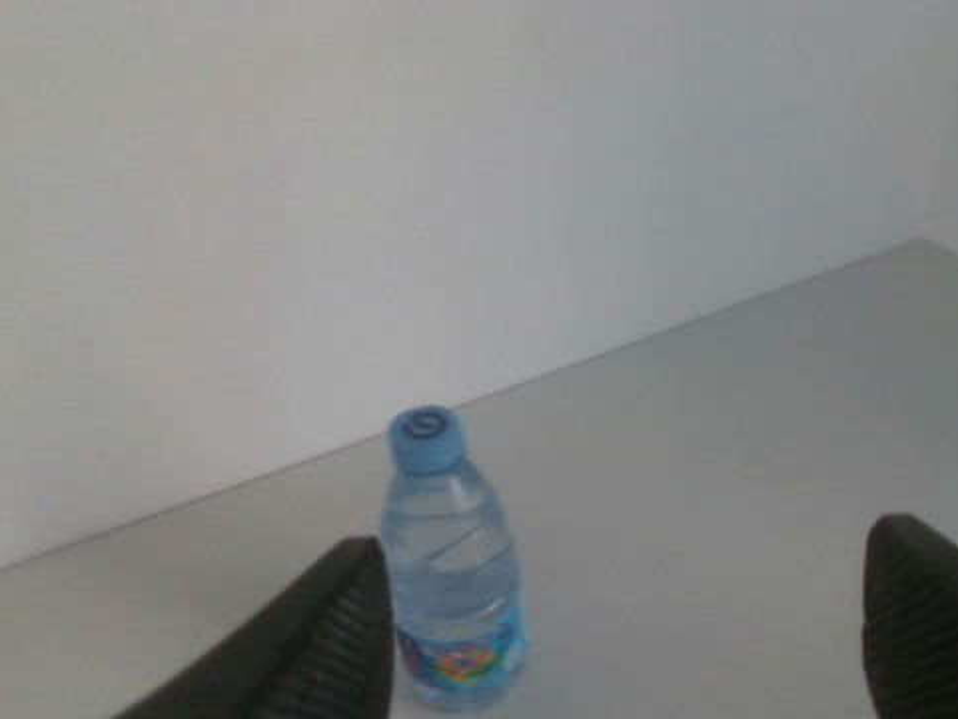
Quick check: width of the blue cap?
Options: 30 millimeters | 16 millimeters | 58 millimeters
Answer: 30 millimeters
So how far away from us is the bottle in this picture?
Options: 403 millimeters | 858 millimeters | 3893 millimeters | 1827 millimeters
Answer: 403 millimeters
